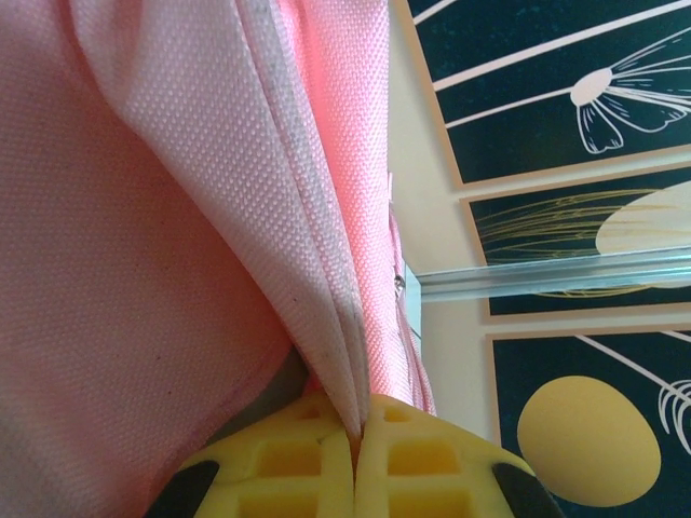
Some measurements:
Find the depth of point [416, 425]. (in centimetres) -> About 7.6 cm.
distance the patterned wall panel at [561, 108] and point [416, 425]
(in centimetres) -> About 43.2 cm.
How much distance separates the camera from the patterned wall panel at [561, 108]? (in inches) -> About 16.3 in.
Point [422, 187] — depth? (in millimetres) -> About 545 mm.
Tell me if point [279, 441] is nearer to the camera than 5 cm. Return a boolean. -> False
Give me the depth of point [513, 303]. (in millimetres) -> About 735 mm.
